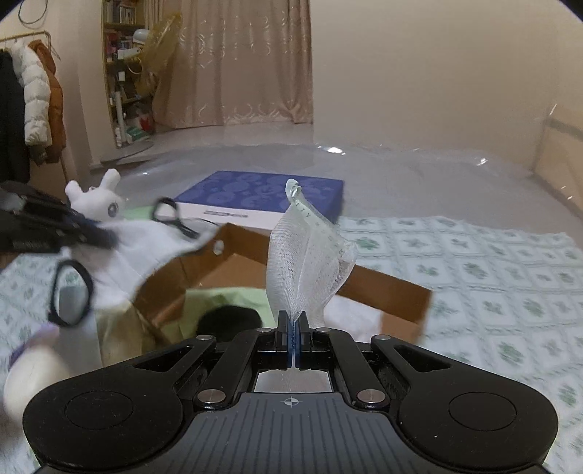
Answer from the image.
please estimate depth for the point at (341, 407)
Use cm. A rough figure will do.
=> 5 cm
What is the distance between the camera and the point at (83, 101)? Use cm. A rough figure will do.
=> 115 cm
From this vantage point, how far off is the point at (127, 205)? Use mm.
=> 695 mm
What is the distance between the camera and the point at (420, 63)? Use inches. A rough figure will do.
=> 34 in
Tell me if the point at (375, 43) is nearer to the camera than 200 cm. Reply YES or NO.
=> YES
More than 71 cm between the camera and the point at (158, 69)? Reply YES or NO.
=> YES
